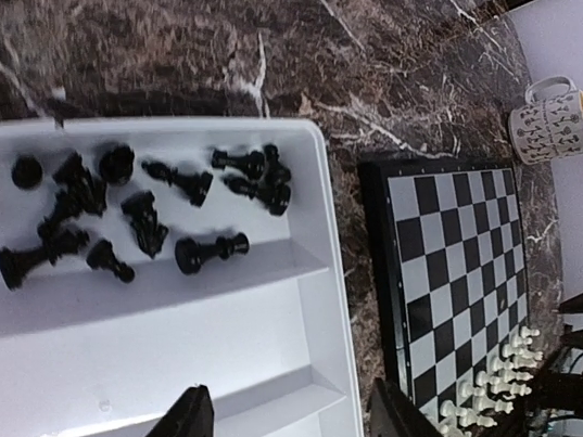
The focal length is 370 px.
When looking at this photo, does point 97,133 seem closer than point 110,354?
Yes

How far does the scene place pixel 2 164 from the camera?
5.45 inches

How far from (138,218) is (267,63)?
0.453ft

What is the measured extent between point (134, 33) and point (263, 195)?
0.125m

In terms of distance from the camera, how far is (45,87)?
0.157 meters

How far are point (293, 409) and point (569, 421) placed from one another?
81.5cm

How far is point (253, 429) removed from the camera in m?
0.181

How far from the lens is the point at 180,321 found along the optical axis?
18.6 centimetres

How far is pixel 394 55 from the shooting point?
1.057ft

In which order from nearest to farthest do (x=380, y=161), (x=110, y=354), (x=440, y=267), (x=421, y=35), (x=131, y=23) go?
(x=110, y=354)
(x=131, y=23)
(x=380, y=161)
(x=440, y=267)
(x=421, y=35)

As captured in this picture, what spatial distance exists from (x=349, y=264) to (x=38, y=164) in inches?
8.06

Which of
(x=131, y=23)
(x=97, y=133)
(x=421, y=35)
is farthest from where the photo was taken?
(x=421, y=35)

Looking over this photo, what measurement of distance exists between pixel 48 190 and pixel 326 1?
25.9 cm

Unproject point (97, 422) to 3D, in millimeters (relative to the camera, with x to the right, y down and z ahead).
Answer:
(-98, 105, 153)

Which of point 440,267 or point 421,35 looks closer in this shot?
point 440,267

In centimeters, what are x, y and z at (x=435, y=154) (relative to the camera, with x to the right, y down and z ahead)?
(14.0, -6.1, 34.0)

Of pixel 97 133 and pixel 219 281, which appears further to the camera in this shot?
pixel 219 281

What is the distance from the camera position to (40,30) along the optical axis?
155 mm

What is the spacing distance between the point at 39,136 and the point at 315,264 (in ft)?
0.519

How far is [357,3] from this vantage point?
0.996 feet

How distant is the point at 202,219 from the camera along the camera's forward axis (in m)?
0.198

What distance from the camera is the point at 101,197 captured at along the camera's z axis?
163 millimetres

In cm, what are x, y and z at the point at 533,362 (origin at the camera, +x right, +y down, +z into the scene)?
(29.2, 17.6, 36.2)
